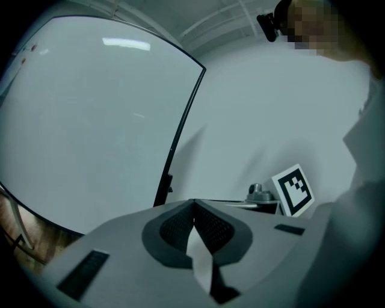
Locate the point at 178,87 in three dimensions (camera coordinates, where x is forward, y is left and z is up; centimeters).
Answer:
(32.2, 5.9, 26.9)

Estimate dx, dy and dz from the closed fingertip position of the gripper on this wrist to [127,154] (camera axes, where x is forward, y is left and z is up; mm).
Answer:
(141, 217, 52)

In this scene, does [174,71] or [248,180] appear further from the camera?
[248,180]

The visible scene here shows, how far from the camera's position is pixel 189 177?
627 millimetres

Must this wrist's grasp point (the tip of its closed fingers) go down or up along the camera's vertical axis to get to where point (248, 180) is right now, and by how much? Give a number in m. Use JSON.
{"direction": "down", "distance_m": 0.080}

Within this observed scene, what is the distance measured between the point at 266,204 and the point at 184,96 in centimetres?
42.4

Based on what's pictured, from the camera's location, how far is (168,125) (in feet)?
1.041

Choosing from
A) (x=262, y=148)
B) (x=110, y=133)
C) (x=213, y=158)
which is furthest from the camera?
(x=213, y=158)

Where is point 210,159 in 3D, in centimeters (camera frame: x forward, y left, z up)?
(57.0, -10.8, -3.8)

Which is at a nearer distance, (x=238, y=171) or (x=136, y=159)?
(x=136, y=159)

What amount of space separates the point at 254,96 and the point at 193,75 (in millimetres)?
445

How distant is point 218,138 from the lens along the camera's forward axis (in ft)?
1.897

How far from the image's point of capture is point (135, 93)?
242mm

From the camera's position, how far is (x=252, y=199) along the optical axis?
0.146 meters

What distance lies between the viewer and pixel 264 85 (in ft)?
1.494

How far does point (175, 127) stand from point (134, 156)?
176 millimetres

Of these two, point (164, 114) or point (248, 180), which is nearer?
point (164, 114)

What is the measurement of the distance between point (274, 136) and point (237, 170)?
27.2 cm

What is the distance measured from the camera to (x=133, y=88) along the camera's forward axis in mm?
235

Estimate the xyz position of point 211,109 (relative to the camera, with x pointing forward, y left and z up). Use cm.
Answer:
(68.3, -14.6, 36.1)

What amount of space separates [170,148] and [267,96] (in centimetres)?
68.0

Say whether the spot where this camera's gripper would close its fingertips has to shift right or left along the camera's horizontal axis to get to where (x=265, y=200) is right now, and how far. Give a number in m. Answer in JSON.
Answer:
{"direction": "right", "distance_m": 0.113}

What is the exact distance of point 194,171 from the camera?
0.614m

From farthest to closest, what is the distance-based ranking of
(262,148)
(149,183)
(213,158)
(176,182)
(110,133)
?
(176,182)
(213,158)
(262,148)
(149,183)
(110,133)

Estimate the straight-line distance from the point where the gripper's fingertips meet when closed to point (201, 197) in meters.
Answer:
0.473

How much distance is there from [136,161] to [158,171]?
0.269ft

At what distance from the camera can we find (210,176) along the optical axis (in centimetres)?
53.8
